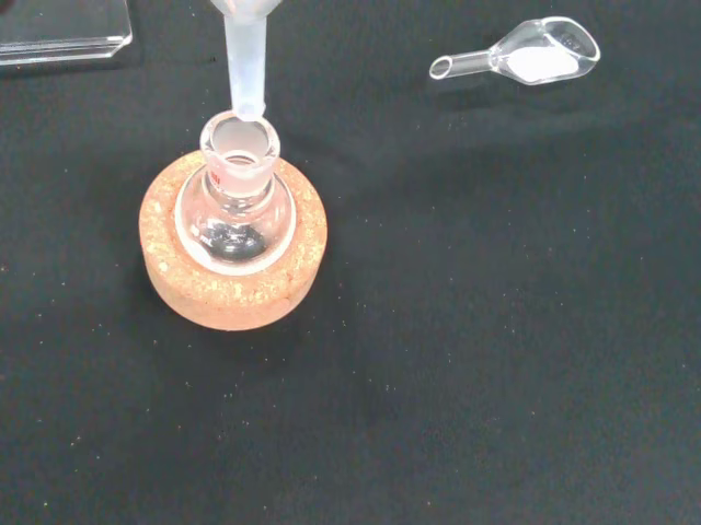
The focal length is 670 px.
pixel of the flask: 236,208
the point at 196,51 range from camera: 352 millimeters.
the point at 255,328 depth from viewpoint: 294 millimeters.
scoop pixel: 527,57
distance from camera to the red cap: Can't see any red cap.
